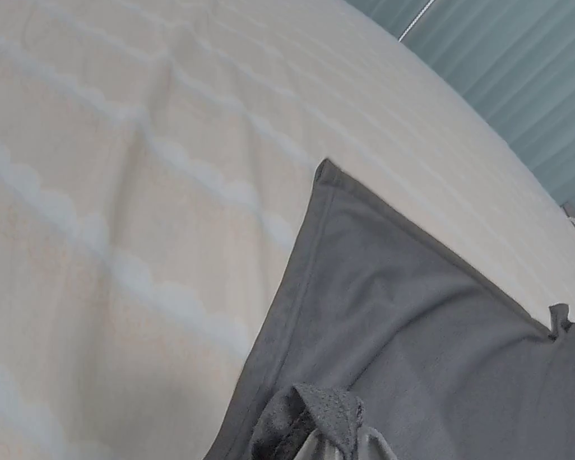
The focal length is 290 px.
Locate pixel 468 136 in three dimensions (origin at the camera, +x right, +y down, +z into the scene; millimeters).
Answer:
(426, -243, 614)

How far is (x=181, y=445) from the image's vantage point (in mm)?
97

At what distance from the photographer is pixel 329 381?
13.1cm

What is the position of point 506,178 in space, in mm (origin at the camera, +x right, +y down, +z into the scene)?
(540, -153, 608)

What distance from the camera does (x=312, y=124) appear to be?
0.907 feet

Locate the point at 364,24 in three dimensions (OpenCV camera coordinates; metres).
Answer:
(0.213, -0.660, 0.819)

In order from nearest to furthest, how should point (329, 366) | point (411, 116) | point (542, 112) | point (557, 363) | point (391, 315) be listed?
1. point (329, 366)
2. point (391, 315)
3. point (557, 363)
4. point (411, 116)
5. point (542, 112)

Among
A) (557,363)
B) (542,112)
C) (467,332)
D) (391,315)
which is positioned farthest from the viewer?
(542,112)

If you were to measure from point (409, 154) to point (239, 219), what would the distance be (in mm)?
267

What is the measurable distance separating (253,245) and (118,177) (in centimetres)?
8.5

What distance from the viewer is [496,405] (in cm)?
16.9

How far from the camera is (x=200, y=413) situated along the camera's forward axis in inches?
4.25

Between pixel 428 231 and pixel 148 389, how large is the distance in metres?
0.261

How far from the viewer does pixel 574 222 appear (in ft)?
3.440

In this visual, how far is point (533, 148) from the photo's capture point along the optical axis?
1.195 m

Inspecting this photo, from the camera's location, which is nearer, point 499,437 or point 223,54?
point 499,437

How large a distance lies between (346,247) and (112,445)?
168mm

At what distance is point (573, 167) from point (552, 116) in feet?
1.110

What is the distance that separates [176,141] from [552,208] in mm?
1308

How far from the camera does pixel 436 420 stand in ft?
0.461

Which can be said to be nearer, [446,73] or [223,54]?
[223,54]

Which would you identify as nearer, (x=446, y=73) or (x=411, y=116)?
(x=411, y=116)

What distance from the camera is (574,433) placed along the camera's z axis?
7.41 inches
